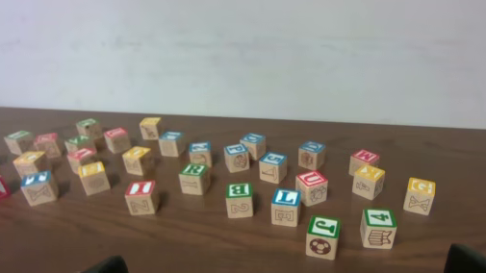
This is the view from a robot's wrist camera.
i need the depth for the cube seen at (323, 228)
31.3 cm
The cube seen at (323, 228) — how wide is it in reality?
3.0 cm
